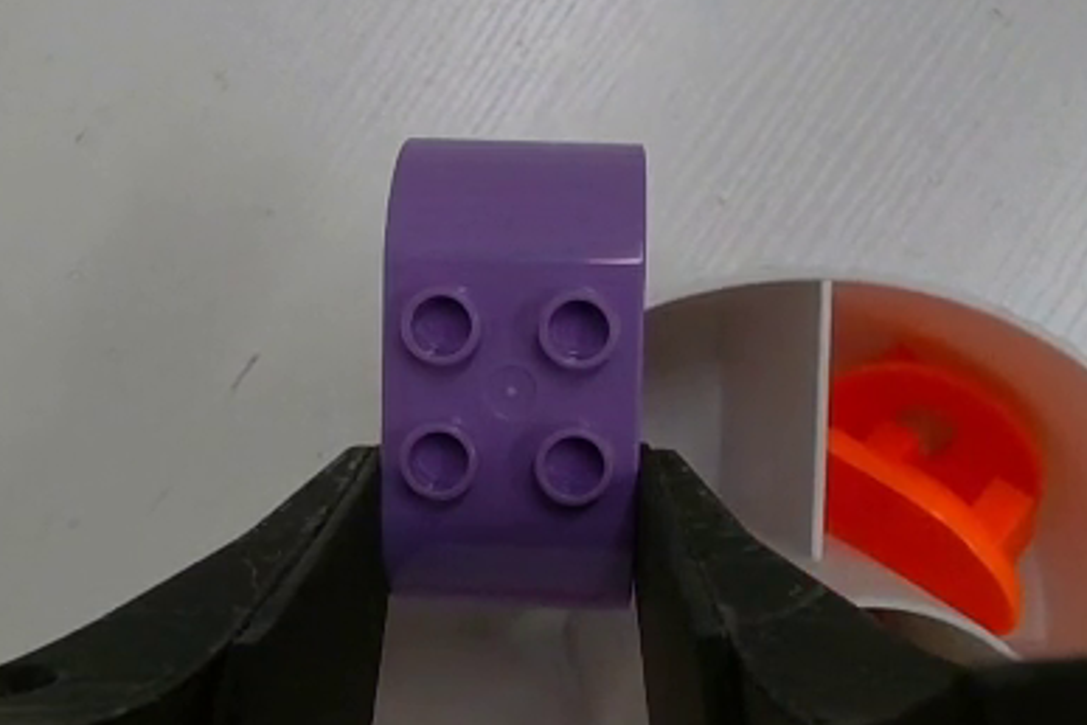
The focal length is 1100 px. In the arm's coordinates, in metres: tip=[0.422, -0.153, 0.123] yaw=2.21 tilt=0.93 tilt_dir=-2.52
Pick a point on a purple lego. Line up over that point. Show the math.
Purple lego: pixel (515, 240)
Where the gripper would land: (506, 472)
Offset right in the picture ≈ 0.001 m
Offset up in the picture ≈ 0.030 m
Picture right, in the arm's axes = (cos(yaw), sin(yaw)) = (cos(2.21), sin(2.21)) = (-0.597, 0.803)
Picture up, in the arm's axes = (-sin(yaw), cos(yaw)) = (-0.803, -0.597)
Move = offset right * picture right + offset up * picture up = 0.001 * (-0.597, 0.803) + 0.030 * (-0.803, -0.597) = (-0.025, -0.017) m
Goal = tip + move = (0.422, -0.153) + (-0.025, -0.017) = (0.397, -0.170) m
Distance to move = sqrt((-0.025)^2 + (-0.017)^2) = 0.030 m
Lined up already (within 0.02 m)? 0.030 >= 0.02, so no
